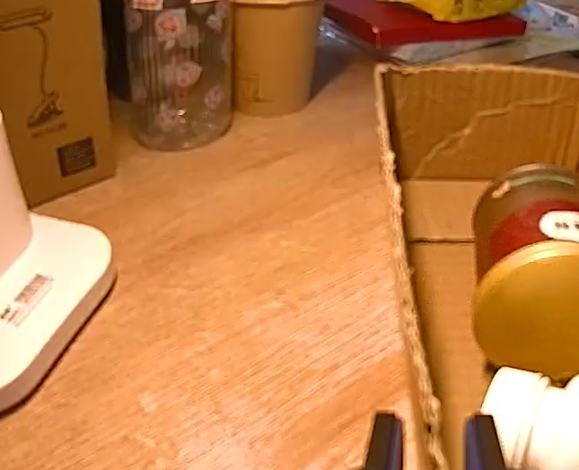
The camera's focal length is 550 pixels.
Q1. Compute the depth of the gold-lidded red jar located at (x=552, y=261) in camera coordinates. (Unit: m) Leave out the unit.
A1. 0.145

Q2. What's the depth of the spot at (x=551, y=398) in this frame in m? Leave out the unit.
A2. 0.125

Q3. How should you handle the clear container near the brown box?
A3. Grip it gently and keep it upright

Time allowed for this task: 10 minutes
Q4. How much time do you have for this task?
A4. 10 minutes

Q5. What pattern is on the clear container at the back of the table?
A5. Pink flowers

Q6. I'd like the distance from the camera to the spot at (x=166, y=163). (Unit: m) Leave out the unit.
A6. 0.318

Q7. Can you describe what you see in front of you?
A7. I see a wooden-looking tabletop with an open cardboard box on the right, holding a jar with a gold lid and a white object. On the left is a white base with a label on it, and behind it are a brown box, a clear patterned container and a tan cup-like container. Farther back there are red and yellow items.

